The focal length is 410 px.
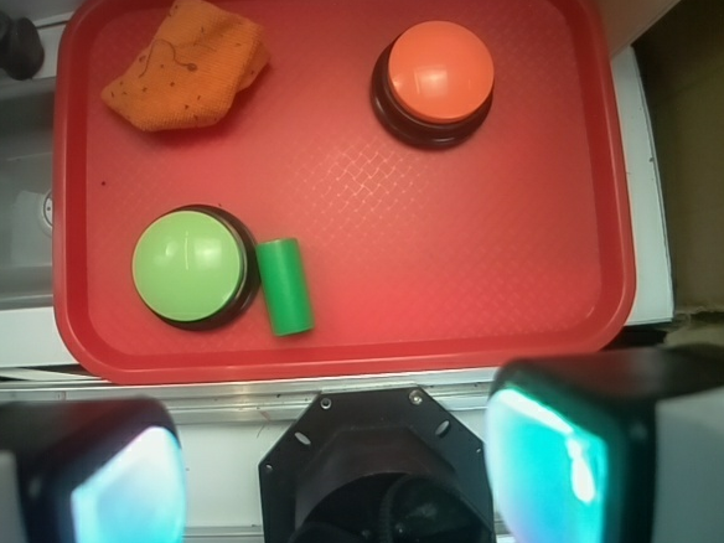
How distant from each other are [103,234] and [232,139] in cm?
11.4

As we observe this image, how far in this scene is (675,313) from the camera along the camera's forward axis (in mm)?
304

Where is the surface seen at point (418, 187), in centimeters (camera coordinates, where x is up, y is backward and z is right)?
(5.9, -29.2, 4.0)

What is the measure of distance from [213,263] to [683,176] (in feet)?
1.148

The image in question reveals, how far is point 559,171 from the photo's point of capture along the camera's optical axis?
0.987 feet

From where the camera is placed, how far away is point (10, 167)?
0.277m

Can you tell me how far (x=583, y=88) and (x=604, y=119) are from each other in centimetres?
3.1

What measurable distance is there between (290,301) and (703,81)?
329 mm

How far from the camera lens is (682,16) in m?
0.282

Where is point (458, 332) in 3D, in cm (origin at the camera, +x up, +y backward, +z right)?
(-4.3, -28.8, 6.7)

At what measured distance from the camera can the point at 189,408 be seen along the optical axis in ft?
0.886

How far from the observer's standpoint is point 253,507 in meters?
0.270

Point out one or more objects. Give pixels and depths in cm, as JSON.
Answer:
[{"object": "green button", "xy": [187, 267], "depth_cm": 24.6}]

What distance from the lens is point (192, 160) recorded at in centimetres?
28.2

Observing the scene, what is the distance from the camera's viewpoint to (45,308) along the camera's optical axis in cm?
27.1
